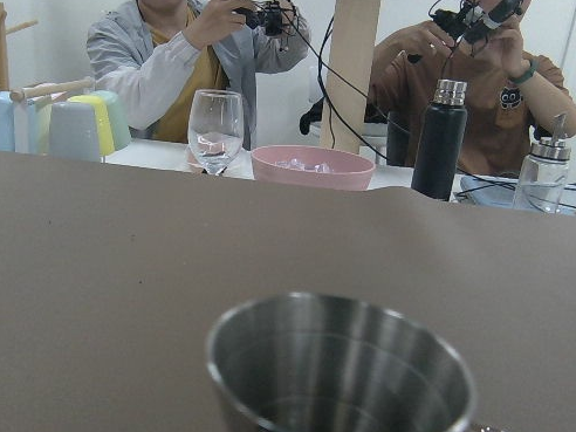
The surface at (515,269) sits 47.2 cm from the camera.
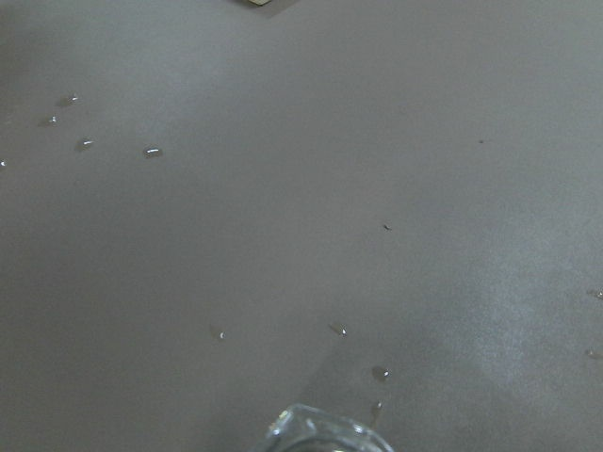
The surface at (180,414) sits 18.2 cm from the camera.
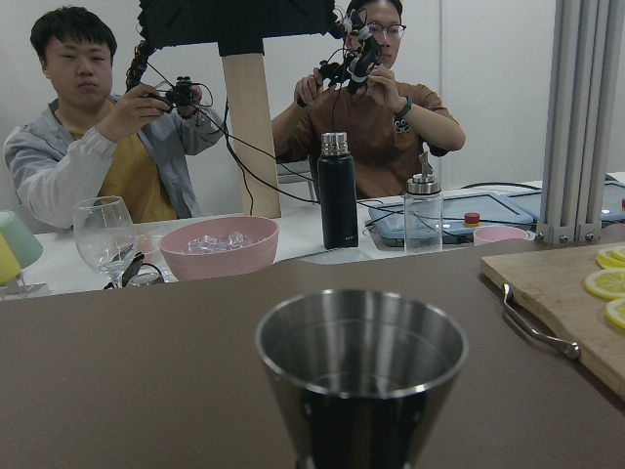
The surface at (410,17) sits 229.0 cm from the camera.
